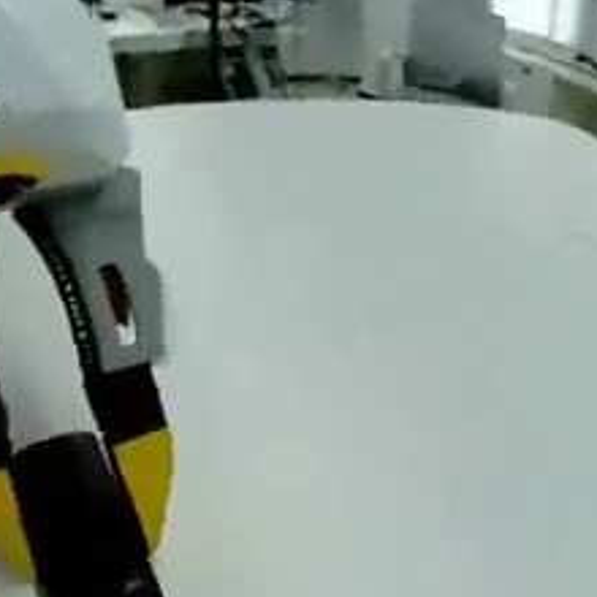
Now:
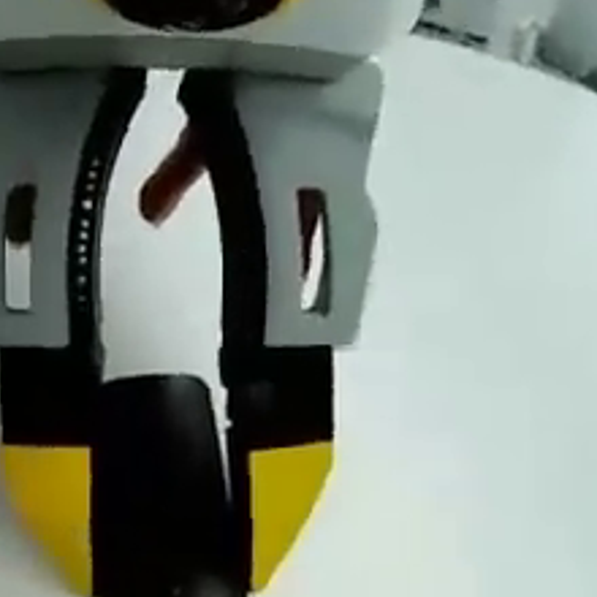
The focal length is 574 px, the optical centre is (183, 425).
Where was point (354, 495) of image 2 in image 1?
[235, 473]
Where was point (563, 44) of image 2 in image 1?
[427, 64]
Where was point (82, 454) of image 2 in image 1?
[3, 475]
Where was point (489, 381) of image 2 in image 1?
[345, 367]
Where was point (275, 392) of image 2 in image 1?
[135, 391]
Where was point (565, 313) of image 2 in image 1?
[416, 299]
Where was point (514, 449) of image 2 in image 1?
[374, 413]
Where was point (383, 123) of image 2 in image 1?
[240, 184]
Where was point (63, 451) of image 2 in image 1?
out of view
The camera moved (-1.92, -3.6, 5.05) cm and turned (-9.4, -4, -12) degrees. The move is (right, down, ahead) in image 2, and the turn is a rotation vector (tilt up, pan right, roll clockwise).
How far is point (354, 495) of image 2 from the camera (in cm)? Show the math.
In image 1: (235, 473)
Lens distortion: small
Without the rotation = (235, 473) rotated by (9.4, 4, 12) degrees = (274, 393)
Parallax in y = 393 - 495 = -102 px
Pixels from centre = 393 - 425 = -32 px
Depth = (focal length * move down - pixels from centre * move ahead) / parallax = (574 * (-3.6) - (-32) * 5.05) / (-102) = (-2066.4 - (-161.6)) / (-102) = -1904.8 / (-102) = 18.7 cm
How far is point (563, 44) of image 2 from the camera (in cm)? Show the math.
In image 1: (427, 64)
Lens distortion: too large to triangulate
Estimated depth ~ 146.1 cm
